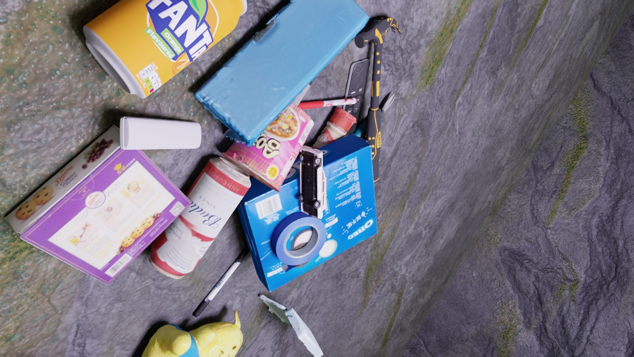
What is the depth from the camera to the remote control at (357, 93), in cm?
80.9
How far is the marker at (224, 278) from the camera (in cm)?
80.7
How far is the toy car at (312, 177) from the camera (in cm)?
68.7
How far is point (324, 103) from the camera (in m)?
0.74
